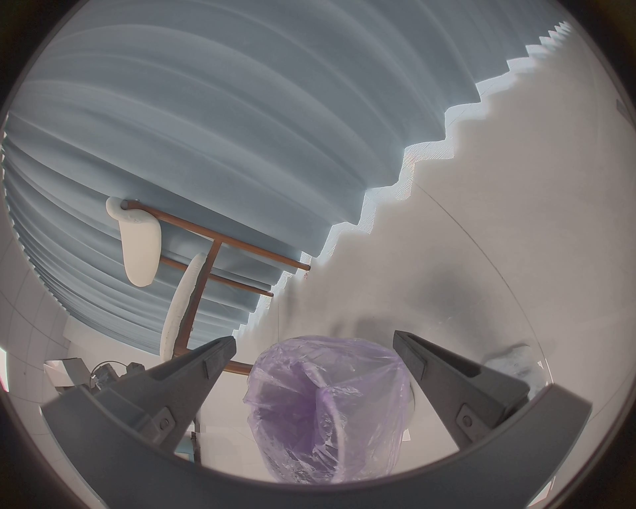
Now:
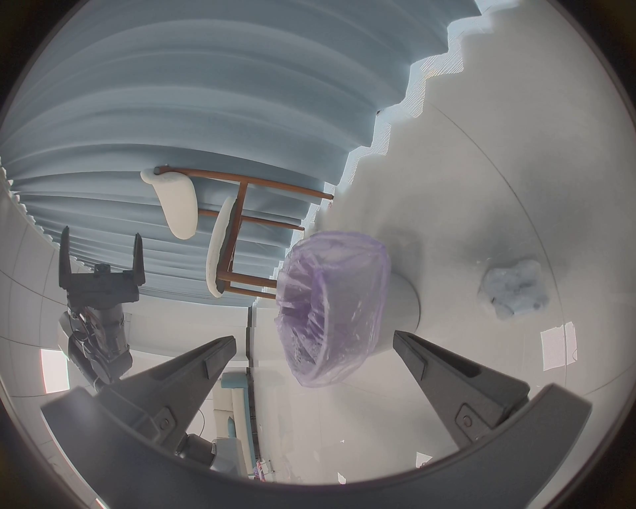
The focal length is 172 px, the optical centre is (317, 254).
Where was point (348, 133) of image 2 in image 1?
[338, 208]
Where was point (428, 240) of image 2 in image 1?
[421, 329]
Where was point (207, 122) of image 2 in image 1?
[192, 165]
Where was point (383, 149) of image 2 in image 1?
[368, 228]
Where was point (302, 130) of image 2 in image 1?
[290, 196]
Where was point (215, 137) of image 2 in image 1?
[197, 184]
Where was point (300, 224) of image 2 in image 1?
[270, 289]
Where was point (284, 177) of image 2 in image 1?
[262, 241]
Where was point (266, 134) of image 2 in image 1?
[252, 194]
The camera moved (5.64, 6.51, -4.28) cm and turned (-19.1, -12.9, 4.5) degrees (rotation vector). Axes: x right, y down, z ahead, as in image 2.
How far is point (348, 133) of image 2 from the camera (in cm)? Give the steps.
Same point in image 1: (338, 208)
Lens distortion: too large to triangulate
Estimated depth ≈ 45.7 cm
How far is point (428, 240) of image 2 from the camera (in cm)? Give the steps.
Same point in image 1: (421, 329)
Lens distortion: too large to triangulate
Estimated depth ≈ 31.7 cm
